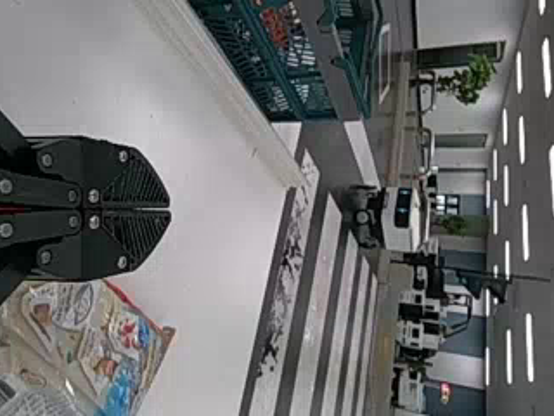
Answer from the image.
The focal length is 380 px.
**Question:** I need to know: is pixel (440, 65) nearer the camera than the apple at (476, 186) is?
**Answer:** not in the image

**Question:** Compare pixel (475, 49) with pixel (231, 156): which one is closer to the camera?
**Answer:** pixel (231, 156)

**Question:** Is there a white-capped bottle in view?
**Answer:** no

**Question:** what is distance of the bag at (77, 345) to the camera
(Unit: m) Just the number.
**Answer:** 0.24

